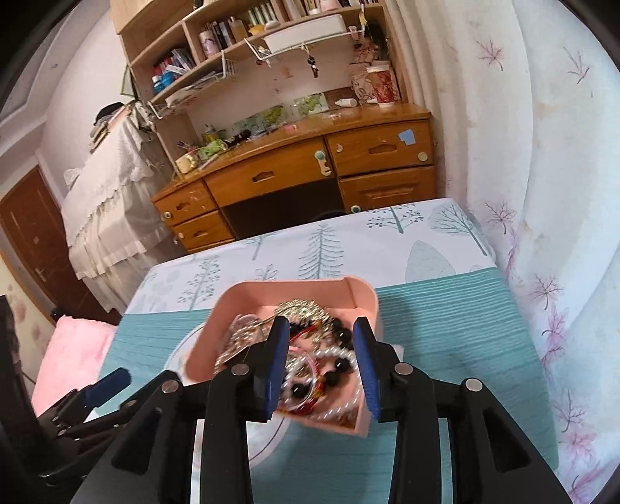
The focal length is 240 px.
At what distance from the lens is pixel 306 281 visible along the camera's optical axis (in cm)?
23.3

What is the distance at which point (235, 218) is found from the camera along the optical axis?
0.944 metres

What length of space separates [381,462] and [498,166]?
0.475m

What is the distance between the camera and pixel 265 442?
6.63 inches

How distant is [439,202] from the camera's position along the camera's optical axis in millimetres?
340

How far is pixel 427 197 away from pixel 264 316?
742 millimetres

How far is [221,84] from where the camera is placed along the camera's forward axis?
80.0cm

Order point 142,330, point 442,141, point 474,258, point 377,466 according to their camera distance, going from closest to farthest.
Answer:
point 377,466 → point 474,258 → point 142,330 → point 442,141

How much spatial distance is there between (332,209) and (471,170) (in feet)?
1.758

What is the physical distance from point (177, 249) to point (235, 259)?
979mm

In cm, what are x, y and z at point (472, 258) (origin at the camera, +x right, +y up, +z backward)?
(18.4, 1.1, -24.5)

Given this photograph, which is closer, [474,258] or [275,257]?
[474,258]

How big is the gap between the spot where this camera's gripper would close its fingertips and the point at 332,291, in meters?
0.106

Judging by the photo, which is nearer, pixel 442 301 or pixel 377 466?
pixel 377 466

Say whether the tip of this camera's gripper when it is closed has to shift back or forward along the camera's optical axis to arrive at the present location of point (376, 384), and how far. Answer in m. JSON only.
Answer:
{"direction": "back", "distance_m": 0.055}

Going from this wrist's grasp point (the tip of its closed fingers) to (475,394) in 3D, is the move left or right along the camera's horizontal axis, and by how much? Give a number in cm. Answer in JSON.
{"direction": "right", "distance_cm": 5.2}

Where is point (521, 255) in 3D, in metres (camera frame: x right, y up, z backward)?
(0.340, 0.020, -0.296)

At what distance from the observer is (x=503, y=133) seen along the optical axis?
10.41 inches

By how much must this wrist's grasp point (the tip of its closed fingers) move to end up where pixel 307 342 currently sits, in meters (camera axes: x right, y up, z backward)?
(-0.012, -0.034, -0.087)

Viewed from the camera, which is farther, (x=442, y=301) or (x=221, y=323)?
(x=221, y=323)

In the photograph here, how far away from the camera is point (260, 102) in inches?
41.65

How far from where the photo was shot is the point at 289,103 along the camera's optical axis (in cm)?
105.8

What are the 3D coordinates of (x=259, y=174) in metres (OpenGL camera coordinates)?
(-0.217, 0.332, -0.796)

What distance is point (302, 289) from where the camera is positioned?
244 mm

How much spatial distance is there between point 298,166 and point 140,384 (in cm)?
75.3

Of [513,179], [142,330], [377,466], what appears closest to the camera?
[377,466]

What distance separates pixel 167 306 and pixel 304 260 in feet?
0.861
